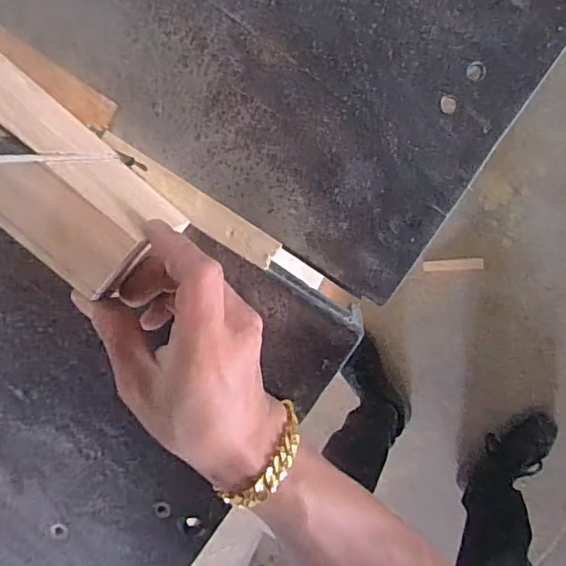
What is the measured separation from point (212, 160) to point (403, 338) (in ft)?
2.895

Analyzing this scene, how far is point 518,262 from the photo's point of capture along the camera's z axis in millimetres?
1016

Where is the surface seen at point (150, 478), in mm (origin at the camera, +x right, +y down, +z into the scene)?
(-84, 126, 366)

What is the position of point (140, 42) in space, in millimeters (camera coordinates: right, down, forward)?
(-80, -137, 286)

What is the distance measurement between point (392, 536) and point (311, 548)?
0.184 ft

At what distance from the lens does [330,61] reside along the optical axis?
0.271 m

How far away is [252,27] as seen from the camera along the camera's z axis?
27.4 centimetres

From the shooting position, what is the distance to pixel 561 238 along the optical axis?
0.966 meters

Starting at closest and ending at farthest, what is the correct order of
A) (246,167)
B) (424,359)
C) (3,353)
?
(246,167) < (3,353) < (424,359)

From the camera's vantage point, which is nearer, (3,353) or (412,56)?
(412,56)

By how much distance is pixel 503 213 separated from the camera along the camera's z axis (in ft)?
3.201

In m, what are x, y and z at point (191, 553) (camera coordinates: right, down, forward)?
(-0.057, 0.177, 0.373)

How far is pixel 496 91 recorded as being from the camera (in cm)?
25.9

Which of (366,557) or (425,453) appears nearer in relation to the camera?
(366,557)

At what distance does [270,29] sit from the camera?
273 millimetres

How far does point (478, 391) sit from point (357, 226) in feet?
3.159

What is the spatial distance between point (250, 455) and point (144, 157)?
7.07 inches

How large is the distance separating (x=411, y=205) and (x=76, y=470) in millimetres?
277

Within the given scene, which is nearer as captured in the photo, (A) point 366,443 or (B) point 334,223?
(B) point 334,223

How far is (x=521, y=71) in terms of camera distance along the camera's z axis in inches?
9.96

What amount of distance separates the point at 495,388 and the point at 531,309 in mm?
201

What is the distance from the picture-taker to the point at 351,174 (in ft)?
0.939

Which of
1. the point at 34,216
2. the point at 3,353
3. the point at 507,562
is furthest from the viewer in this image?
the point at 507,562
